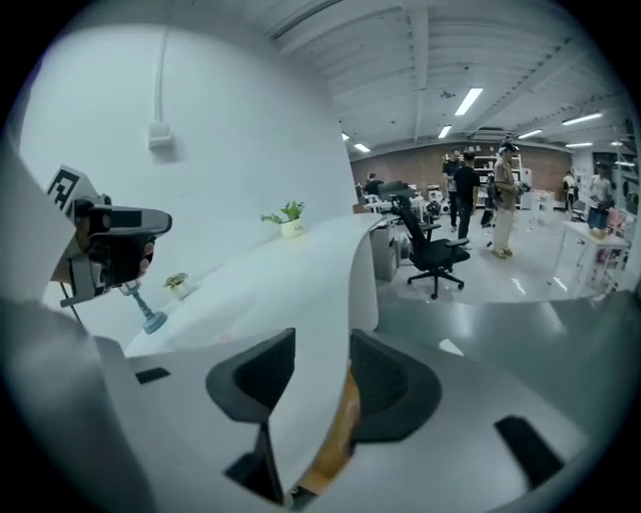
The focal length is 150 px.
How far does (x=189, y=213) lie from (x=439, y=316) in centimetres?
159.9

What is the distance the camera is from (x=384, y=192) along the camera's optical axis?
134.12 inches

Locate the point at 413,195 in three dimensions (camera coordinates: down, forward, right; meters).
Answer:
(-1.470, 3.205, 2.176)

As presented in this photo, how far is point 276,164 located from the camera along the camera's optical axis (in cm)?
82.8

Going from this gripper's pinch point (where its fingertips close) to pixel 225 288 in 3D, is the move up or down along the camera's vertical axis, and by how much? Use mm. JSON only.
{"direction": "down", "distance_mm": 33}

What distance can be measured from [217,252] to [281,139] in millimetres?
831

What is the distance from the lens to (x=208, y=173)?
50.9cm

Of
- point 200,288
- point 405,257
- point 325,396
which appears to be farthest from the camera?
point 405,257

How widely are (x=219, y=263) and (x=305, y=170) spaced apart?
900 millimetres

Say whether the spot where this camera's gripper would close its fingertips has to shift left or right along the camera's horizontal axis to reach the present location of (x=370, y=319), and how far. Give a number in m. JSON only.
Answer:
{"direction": "right", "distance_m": 0.306}

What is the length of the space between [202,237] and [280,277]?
432 millimetres

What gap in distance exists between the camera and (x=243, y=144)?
63.0 centimetres

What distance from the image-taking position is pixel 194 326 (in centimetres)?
23.7

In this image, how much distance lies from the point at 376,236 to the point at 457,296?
1136mm

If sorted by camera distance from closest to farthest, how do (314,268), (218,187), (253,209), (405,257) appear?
(314,268), (218,187), (253,209), (405,257)

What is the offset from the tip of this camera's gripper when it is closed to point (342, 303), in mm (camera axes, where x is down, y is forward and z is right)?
(18, 118, 36)

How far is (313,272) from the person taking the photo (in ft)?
1.11

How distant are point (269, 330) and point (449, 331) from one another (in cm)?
118.4

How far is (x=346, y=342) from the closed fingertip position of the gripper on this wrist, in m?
0.08

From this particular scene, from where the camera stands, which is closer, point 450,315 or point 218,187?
point 218,187

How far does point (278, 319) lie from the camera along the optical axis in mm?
221

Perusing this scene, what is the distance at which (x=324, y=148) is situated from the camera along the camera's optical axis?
129.0 centimetres

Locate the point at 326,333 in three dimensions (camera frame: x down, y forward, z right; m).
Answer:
(0.097, 0.180, 0.004)

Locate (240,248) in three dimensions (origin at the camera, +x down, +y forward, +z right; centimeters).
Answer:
(-3.6, 66.0, -38.5)

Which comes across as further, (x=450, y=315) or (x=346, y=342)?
(x=450, y=315)

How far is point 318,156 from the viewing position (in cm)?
122.1

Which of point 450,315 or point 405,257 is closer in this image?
point 450,315
